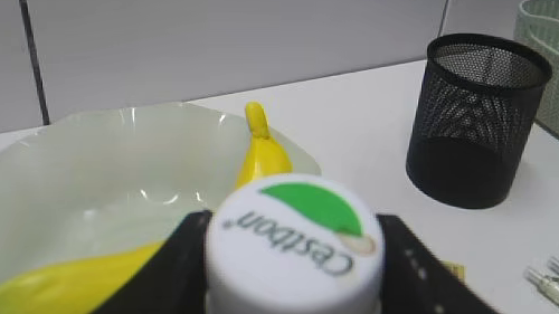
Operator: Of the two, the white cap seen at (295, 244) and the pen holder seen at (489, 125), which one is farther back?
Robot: It would be the pen holder.
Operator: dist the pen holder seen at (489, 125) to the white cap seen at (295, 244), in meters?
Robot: About 0.298 m apart.
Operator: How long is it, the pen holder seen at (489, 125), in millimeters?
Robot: I make the pen holder seen at (489, 125) about 127 mm.
